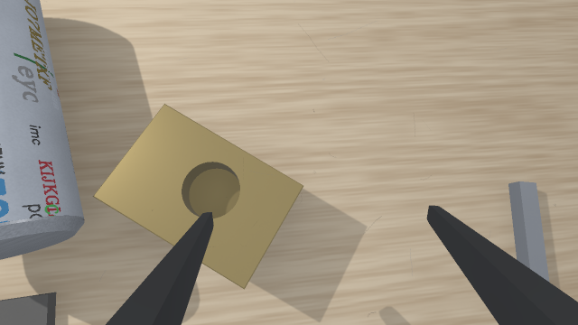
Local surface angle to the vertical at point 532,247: 89°
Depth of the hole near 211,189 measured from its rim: 1.4 centimetres
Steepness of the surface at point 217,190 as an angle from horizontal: 0°
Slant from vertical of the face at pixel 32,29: 8°
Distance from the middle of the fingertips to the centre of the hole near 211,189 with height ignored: 4.4 centimetres
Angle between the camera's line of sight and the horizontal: 75°
